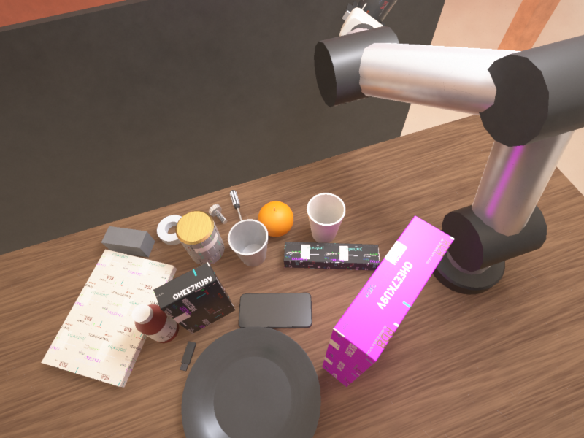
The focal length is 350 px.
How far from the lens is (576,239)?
2.472ft

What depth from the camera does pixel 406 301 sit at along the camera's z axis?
395 millimetres

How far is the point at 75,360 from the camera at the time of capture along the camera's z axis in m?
0.65

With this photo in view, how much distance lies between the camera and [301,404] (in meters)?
0.61

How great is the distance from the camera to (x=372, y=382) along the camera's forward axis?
2.063 ft

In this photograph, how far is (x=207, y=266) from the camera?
1.846 feet

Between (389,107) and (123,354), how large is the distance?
3.936 ft

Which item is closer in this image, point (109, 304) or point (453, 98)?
point (453, 98)

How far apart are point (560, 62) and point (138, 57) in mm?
875

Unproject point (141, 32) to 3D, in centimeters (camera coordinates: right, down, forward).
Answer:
(-35.8, -44.4, 84.1)

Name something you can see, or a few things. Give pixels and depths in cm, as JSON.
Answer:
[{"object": "box", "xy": [385, 301], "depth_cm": 39.6}, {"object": "bolt", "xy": [217, 212], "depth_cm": 79.3}]

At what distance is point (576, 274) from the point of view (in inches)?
28.12

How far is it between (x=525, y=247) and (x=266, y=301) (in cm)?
46.4

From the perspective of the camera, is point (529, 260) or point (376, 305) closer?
point (376, 305)

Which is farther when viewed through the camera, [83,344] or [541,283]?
[541,283]

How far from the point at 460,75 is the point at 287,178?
464 millimetres

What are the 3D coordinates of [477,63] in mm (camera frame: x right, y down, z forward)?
(239, -201, 457)

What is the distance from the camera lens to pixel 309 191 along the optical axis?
0.84 metres
